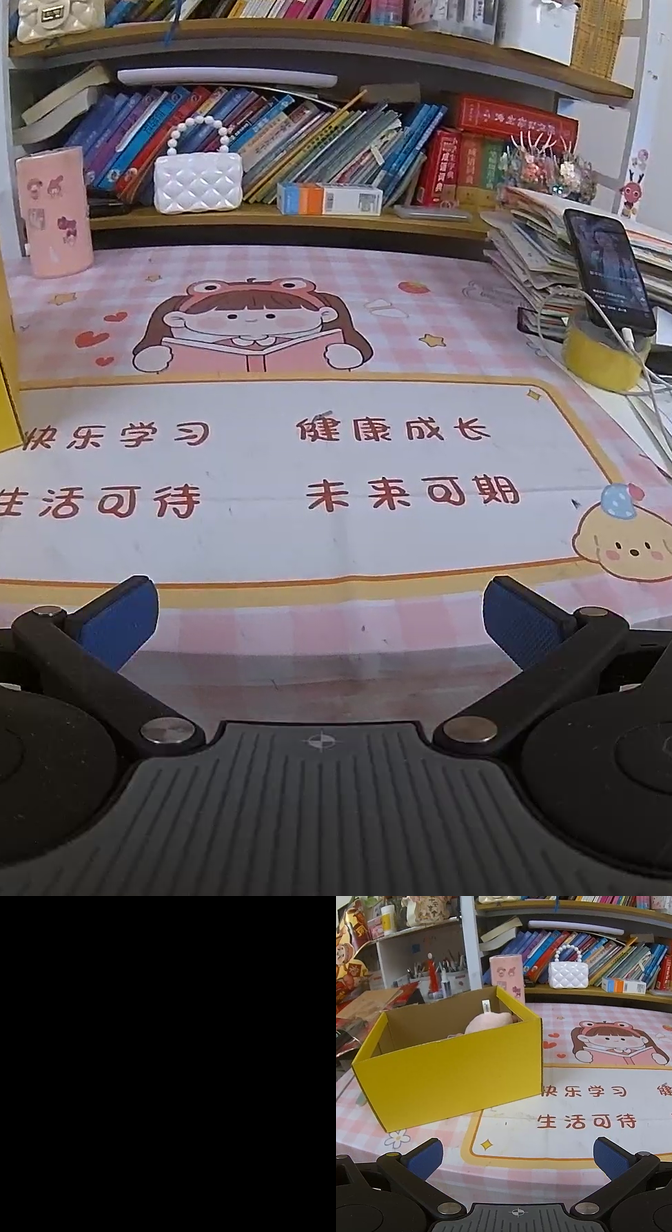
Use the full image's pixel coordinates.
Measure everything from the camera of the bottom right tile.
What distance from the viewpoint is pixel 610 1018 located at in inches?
22.63

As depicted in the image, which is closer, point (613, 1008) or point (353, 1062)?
point (353, 1062)

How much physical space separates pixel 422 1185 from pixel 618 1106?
11.74 inches

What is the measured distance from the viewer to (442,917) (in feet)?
2.156

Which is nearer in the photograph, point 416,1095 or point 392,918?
point 416,1095

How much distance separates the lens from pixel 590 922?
65.2 centimetres

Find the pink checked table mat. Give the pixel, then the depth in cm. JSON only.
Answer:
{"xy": [612, 1105], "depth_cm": 30.3}

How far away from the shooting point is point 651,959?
0.629 m

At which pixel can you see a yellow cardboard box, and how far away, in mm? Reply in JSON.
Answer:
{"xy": [455, 1071], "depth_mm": 279}

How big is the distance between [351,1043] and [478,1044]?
0.492 metres

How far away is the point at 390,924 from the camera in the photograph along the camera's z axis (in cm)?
70.9

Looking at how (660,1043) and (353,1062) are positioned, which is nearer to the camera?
(353,1062)

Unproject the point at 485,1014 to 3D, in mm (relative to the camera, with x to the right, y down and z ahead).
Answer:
(-28, -75, 350)

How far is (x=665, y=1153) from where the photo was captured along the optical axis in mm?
221

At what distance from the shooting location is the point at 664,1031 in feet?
1.640

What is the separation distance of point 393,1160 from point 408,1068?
0.616 ft

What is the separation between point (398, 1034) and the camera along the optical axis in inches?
17.13

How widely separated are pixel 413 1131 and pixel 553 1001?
597 millimetres

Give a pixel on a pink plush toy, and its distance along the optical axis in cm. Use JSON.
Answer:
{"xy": [487, 1022], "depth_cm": 34.1}

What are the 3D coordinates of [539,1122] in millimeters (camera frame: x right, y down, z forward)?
(45, 75, 293)
